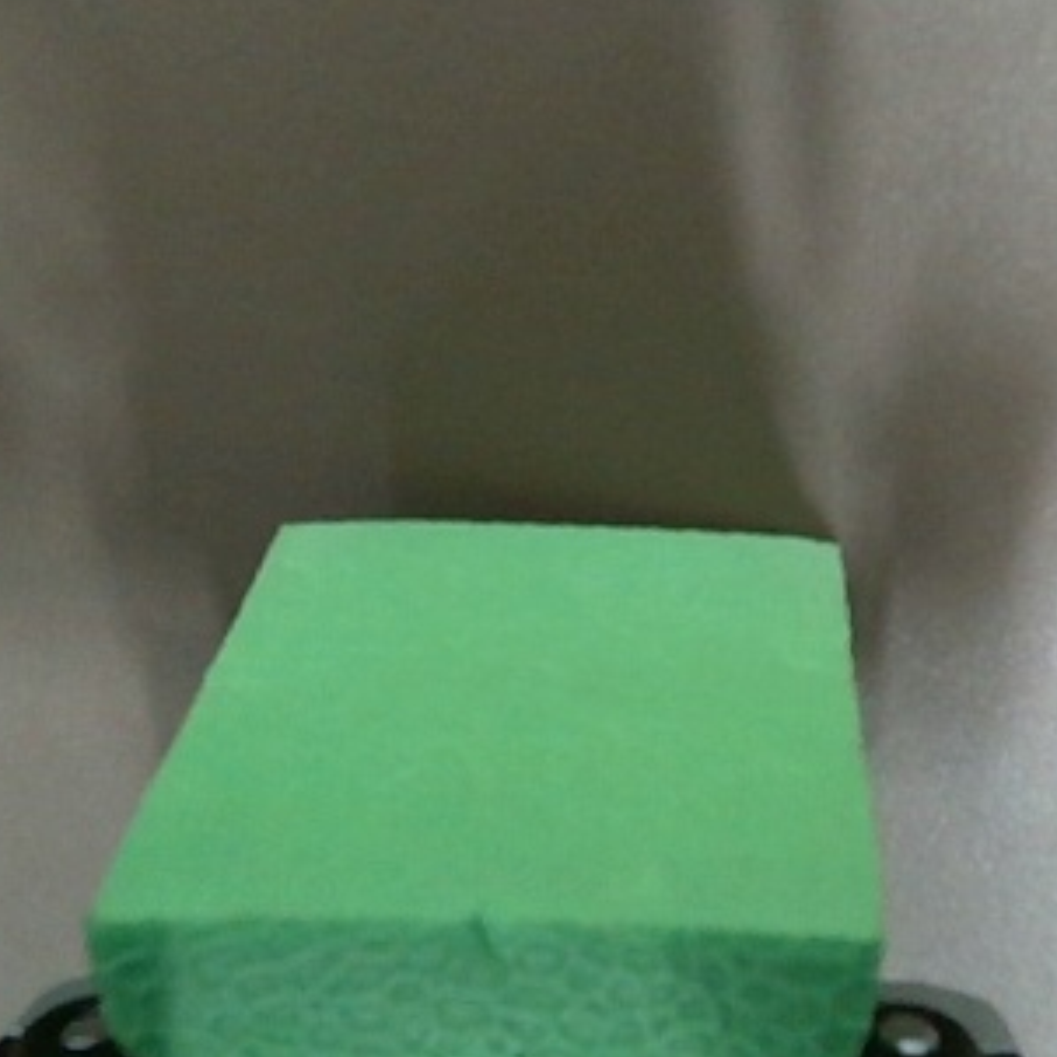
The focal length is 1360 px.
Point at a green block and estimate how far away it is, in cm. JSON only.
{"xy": [491, 936], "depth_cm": 9.8}
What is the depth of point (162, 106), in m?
0.140
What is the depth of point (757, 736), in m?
0.116
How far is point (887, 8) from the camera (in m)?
0.124
